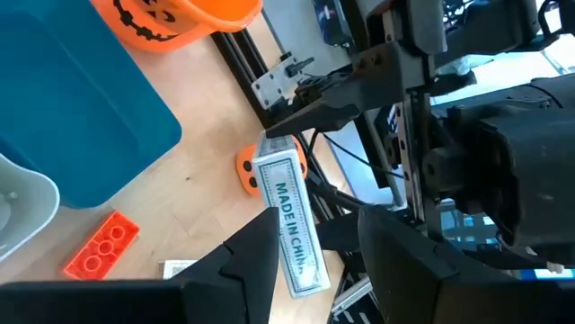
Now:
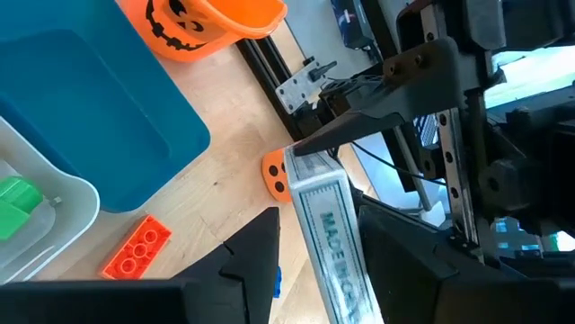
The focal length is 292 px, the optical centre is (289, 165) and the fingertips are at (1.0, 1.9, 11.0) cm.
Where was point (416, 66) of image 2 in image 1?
[372, 64]
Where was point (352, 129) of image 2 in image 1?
[315, 117]
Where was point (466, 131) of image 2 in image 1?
[416, 123]
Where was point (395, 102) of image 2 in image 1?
[352, 95]
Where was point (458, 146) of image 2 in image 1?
[409, 135]
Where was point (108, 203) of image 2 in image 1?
[70, 199]
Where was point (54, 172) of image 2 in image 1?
[9, 166]
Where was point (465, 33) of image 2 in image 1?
[411, 39]
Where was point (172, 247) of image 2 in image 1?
[140, 244]
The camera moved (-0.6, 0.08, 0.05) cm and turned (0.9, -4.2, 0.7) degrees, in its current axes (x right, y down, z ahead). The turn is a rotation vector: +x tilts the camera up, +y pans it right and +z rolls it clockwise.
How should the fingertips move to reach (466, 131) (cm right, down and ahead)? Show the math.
Same point in image 1: (416, 123)
Lens distortion: too large to triangulate
Depth ~ 14.4 cm
Right of the camera = (x - centre x) * depth / focal length = (466 - 289) * 14.4 / 292 = 8.7 cm
Down from the camera = (y - centre y) * depth / focal length = (131 - 165) * 14.4 / 292 = -1.7 cm
Offset = (right, down, depth) - fingertips = (8.7, -1.7, 14.4) - (1.0, 1.9, 11.0) = (7.7, -3.6, 3.4) cm
Between the fingers? no
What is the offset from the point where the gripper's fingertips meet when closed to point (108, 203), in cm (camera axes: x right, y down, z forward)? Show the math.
Same point in image 1: (70, 199)
Lens distortion: small
Without the rotation = (70, 199) rotated by (-0.9, 4.2, -0.7) degrees = (102, 204)
Shift in x = 102 - 108 = -6 px, too small to triangulate
Depth ~ 27.5 cm
Right of the camera ~ -17.3 cm
Down from the camera ~ 3.7 cm
Offset = (right, down, depth) - fingertips = (-17.3, 3.7, 27.5) - (1.0, 1.9, 11.0) = (-18.3, 1.8, 16.5) cm
Between the fingers? no
